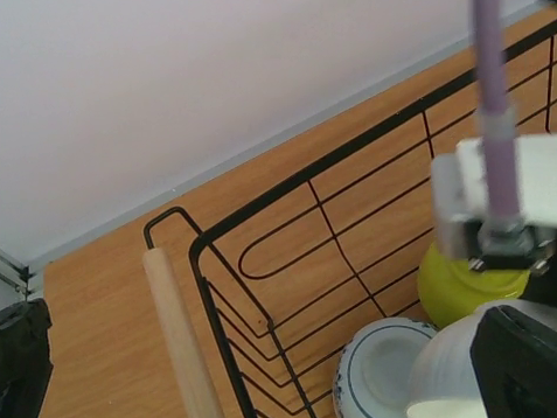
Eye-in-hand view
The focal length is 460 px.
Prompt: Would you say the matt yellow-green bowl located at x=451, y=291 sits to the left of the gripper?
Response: No

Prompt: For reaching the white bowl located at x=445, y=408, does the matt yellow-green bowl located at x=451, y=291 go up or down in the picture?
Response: Down

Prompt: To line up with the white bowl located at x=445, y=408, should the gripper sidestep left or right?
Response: Right

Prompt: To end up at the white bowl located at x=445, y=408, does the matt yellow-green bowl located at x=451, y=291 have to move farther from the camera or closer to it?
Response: Closer

